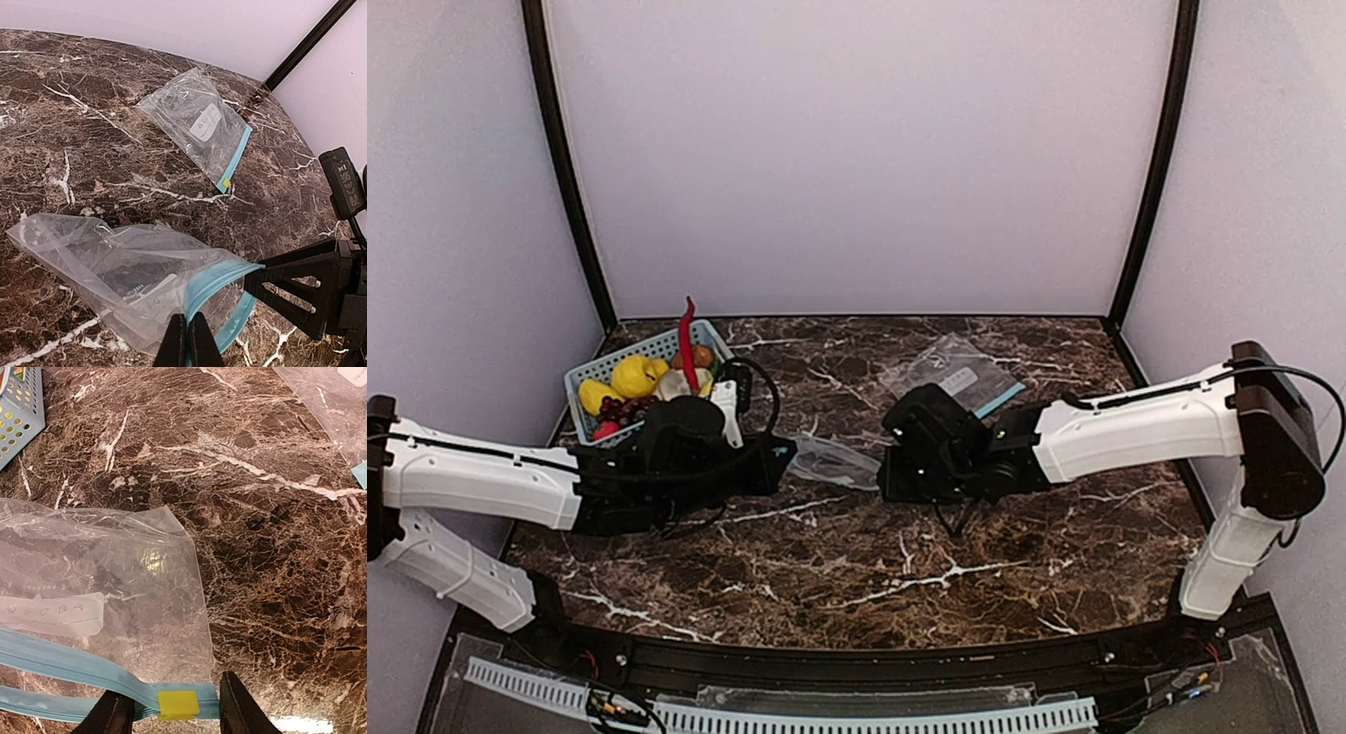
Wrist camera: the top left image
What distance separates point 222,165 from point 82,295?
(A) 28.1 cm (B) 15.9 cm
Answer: A
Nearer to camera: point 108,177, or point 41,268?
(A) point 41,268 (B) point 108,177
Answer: A
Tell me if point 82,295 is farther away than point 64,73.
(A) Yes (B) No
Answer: B
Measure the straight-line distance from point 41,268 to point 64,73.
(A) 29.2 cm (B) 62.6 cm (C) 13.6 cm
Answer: A
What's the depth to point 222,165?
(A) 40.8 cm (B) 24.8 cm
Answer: A
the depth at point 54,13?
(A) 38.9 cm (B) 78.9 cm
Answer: A
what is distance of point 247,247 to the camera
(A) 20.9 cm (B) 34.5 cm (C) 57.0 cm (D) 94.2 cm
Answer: B
